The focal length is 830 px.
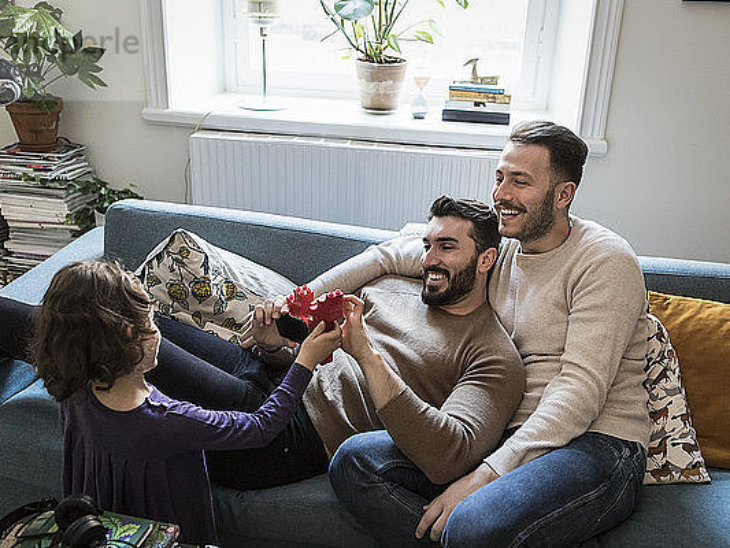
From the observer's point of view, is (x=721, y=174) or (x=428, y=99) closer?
(x=721, y=174)

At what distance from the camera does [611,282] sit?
179 cm

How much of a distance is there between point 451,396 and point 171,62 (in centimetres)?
184

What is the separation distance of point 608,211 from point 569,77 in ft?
1.61

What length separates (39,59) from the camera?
2.84m

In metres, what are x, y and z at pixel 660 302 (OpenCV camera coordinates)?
(0.72, 0.07, 2.03)

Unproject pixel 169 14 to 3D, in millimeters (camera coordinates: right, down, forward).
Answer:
(-697, -923, 2943)

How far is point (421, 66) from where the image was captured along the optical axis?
3.21 m

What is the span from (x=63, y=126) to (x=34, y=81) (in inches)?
9.7

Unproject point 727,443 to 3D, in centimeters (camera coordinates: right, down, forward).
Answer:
(83, 39, 191)

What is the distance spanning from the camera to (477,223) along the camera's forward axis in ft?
6.41

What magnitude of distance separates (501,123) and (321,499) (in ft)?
5.45

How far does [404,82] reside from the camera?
3.19 metres

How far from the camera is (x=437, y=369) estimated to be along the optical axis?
6.10ft

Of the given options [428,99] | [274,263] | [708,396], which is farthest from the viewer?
[428,99]

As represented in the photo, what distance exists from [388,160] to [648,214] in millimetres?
899

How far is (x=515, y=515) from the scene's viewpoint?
1542 millimetres

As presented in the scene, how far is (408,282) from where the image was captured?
2.09m

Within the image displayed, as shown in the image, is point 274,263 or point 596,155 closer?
point 274,263

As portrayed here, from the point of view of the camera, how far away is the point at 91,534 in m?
1.33

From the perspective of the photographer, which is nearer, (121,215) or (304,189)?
(121,215)

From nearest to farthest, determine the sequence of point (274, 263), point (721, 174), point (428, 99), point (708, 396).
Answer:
point (708, 396) → point (274, 263) → point (721, 174) → point (428, 99)

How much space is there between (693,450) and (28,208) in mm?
2332
